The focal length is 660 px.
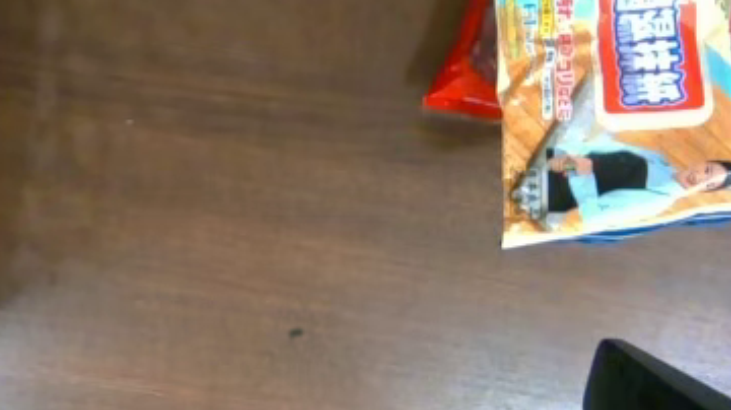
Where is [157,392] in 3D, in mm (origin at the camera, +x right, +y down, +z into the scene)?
(-131, 118, 410)

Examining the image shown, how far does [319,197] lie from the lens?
39.7 cm

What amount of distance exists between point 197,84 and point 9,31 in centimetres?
11.5

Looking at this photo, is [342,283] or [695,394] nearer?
[695,394]

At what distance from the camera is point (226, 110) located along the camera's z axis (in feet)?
1.24

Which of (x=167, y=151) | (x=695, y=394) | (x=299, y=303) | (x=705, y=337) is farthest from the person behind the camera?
(x=705, y=337)

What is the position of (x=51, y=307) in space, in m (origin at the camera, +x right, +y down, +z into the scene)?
(-0.193, 0.064, 0.389)

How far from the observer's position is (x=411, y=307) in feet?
1.37

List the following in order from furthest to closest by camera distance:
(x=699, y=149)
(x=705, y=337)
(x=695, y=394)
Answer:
(x=705, y=337) > (x=699, y=149) > (x=695, y=394)

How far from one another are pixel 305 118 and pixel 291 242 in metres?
0.07

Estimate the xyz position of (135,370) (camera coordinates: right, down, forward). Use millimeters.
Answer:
(-144, 104, 405)

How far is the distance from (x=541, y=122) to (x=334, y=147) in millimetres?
117

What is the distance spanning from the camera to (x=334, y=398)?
42.5 cm

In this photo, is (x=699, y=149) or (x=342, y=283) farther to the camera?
(x=342, y=283)

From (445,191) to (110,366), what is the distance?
0.23m

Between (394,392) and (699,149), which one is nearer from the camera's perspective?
(699,149)

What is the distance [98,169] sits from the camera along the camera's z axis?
14.77 inches

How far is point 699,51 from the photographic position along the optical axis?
0.32m

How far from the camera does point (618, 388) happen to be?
0.10 m

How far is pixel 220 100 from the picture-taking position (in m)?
0.38

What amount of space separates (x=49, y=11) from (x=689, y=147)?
34.0 centimetres

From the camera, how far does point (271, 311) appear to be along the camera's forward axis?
0.41 m

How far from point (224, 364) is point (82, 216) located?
0.13 m
